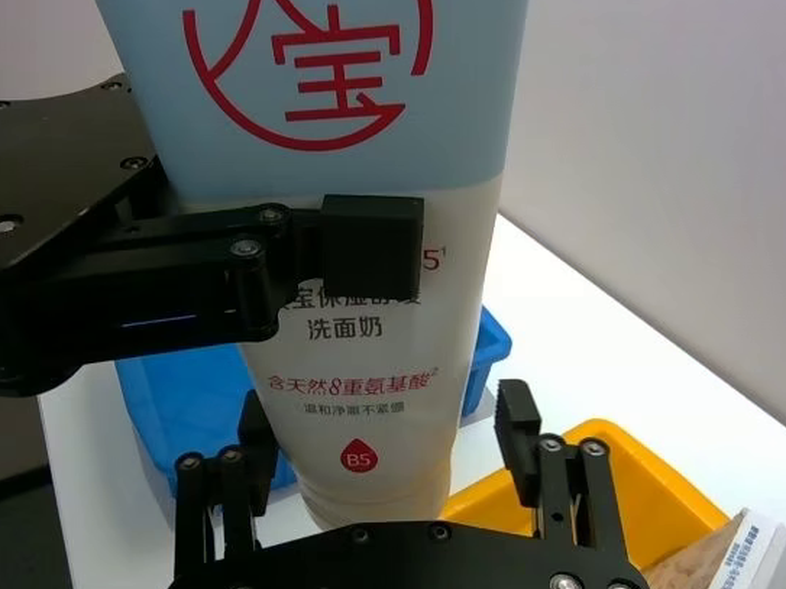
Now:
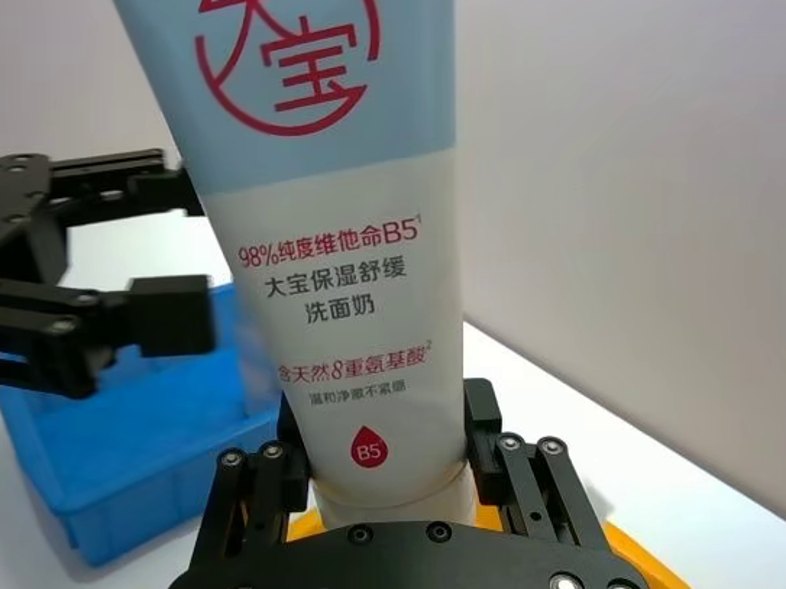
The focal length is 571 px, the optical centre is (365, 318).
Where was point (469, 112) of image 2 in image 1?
[653, 45]
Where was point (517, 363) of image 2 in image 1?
[667, 352]
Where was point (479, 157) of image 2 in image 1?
[657, 102]
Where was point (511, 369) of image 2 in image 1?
[660, 358]
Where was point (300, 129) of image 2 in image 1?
moved
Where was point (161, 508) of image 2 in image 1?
hidden
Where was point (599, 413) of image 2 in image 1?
[769, 424]
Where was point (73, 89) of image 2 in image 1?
hidden
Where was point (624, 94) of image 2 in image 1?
out of view
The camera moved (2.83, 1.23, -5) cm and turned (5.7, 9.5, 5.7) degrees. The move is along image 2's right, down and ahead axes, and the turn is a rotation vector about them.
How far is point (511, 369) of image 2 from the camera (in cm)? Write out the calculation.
Same point in image 1: (660, 358)
Lens distortion: small
Corrected for the turn = (660, 358) rotated by (-5.7, -9.5, -5.7) degrees = (556, 388)
Parallax in x = 556 − 511 = 45 px
Pixels from centre = 556 − 365 = 191 px
Depth = (focal length × move right − pixels from centre × move ahead) ÷ parallax = (571 × 2.83 − 191 × (-5)) ÷ 45 = (1615.93 − (-955)) ÷ 45 = 2570.93 ÷ 45 = 57.1 cm
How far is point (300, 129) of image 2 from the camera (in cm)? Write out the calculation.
Same point in image 1: it moved, so can't triangulate
Estimated depth ≈ 9.7 cm
